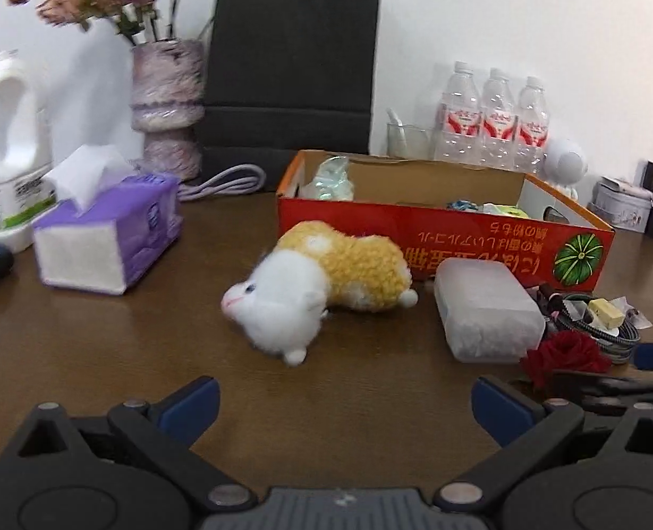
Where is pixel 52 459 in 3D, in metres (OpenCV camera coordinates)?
(-0.056, 0.038, 0.059)

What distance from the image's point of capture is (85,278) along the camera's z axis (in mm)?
295

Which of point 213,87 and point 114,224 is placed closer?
point 114,224

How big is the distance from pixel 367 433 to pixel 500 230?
21.3 cm

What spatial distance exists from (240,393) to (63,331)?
15.8cm

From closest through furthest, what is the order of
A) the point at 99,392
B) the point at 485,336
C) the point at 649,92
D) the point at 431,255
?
the point at 99,392 < the point at 485,336 < the point at 431,255 < the point at 649,92

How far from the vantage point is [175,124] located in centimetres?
56.4

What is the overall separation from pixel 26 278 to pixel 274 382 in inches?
11.57

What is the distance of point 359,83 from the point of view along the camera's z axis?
514mm

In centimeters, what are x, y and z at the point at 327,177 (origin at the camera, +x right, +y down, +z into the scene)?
(0.0, -10.1, 45.3)

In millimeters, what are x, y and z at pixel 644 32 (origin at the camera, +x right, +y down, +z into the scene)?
(598, -461, 474)

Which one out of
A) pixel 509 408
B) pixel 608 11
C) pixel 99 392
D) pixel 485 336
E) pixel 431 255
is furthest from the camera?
pixel 608 11

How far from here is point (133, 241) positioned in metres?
0.31

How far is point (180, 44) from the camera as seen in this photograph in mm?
512

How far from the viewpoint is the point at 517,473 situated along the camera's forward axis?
61 millimetres

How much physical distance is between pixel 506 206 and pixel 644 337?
0.871 feet

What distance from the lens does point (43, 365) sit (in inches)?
8.53

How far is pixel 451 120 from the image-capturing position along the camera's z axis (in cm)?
57.5

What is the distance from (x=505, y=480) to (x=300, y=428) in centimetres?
15.1

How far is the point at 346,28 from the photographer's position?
1.594 feet

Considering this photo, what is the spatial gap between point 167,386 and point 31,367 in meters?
0.11

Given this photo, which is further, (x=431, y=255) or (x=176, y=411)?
(x=431, y=255)

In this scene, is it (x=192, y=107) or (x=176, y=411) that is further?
(x=192, y=107)
